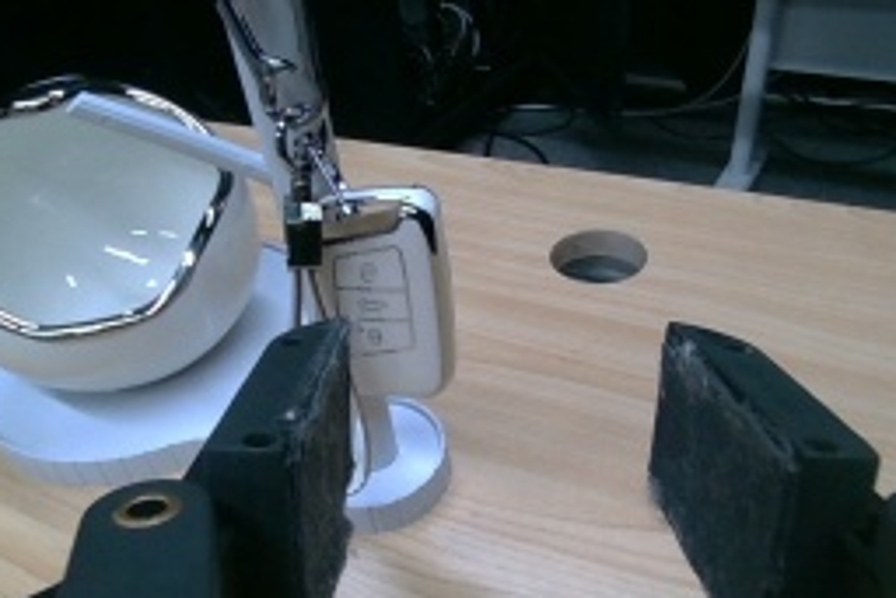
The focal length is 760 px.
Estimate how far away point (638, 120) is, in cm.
186.8
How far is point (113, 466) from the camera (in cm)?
31.0
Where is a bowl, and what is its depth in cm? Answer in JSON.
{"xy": [85, 229], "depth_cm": 36.3}
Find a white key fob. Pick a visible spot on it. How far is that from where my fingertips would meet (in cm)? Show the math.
Where the fingertips would meet: pixel (503, 400), depth ≈ 11.2 cm
White key fob: pixel (386, 260), depth ≈ 20.2 cm
Forward = object depth − fingertip depth = 20.2 − 11.2 = 9.0 cm
Right of the fingertips ≈ -2.4 cm
Down from the fingertips ≈ -3.2 cm
Straight-line distance = √(forward² + right² + down²) = √(9.0² + (-2.4)² + (-3.2)²) = 9.8 cm
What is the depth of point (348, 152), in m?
0.522
